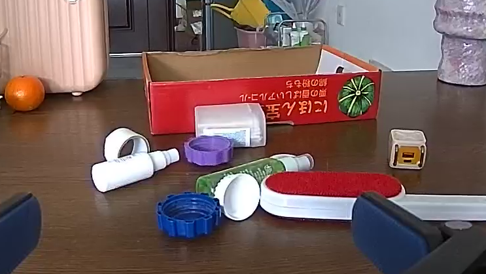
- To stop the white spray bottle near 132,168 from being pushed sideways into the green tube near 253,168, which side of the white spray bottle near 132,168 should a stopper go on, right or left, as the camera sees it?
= right
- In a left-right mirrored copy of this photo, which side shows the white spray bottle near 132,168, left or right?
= right
